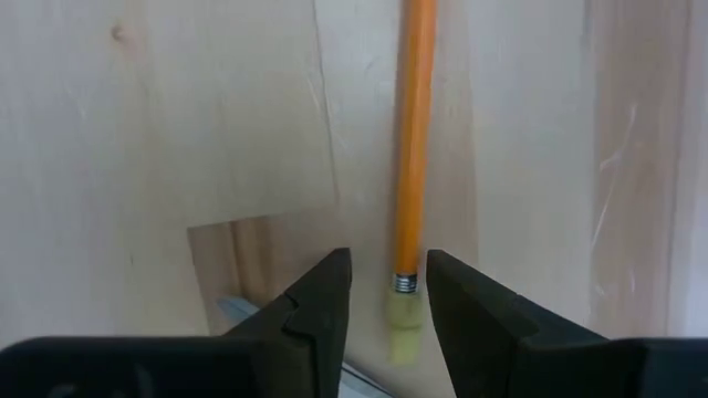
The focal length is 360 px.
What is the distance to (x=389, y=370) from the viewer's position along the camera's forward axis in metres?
0.114

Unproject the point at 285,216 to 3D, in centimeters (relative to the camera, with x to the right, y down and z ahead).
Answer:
(-1.8, 0.4, 9.6)

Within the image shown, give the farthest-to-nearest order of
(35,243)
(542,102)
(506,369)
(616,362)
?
(542,102) → (35,243) → (506,369) → (616,362)

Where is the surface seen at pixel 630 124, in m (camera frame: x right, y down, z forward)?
(0.088, -0.025, 0.114)

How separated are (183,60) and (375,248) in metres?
0.069

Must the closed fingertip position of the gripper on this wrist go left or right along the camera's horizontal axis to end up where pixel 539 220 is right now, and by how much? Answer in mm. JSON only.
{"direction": "right", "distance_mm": 48}

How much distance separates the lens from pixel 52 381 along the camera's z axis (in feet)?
0.120

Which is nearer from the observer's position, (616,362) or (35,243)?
(616,362)

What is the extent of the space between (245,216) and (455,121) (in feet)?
0.207

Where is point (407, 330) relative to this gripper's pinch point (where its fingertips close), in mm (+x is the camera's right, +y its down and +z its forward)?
(6, 21, 2)

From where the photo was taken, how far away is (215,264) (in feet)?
0.312

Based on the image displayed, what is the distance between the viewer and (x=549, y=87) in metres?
0.105

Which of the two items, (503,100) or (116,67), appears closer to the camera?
(116,67)

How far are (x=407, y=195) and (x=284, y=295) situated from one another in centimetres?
4.4

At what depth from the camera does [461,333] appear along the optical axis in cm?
8.0

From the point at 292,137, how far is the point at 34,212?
6.3 centimetres

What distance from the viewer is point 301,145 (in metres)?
0.093

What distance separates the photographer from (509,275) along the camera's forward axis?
116mm

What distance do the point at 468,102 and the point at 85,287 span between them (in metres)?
0.112

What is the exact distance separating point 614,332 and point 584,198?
5.6cm

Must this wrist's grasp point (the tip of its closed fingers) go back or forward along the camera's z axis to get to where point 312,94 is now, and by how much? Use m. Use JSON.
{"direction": "back", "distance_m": 0.018}

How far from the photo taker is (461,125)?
102 millimetres

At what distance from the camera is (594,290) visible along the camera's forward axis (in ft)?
0.411

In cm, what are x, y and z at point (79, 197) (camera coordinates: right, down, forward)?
(-6.6, -0.1, 8.5)

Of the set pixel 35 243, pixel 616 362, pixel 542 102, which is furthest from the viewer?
pixel 542 102

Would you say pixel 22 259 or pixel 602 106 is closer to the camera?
pixel 22 259

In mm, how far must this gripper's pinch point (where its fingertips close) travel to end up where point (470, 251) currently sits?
25
